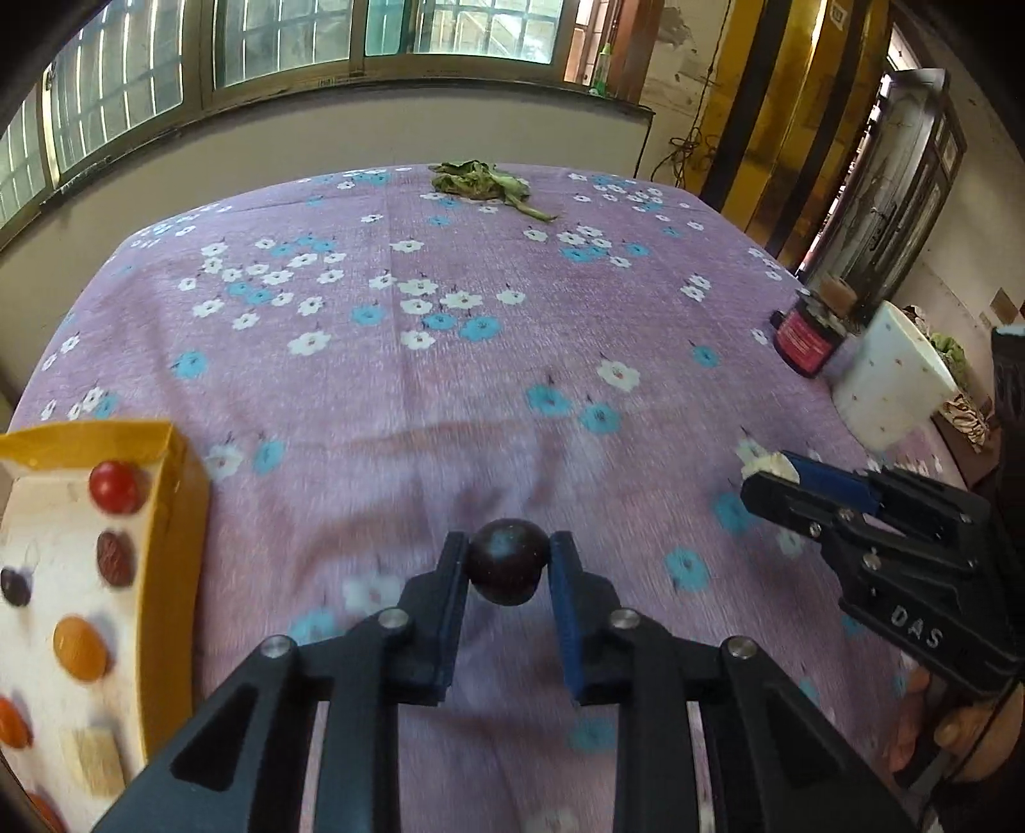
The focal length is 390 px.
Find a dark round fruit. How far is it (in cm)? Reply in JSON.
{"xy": [508, 568], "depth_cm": 10.9}
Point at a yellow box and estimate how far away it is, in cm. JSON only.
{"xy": [170, 512], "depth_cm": 11.1}
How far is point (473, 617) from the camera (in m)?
0.14
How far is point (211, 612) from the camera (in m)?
0.12
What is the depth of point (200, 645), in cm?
10.9
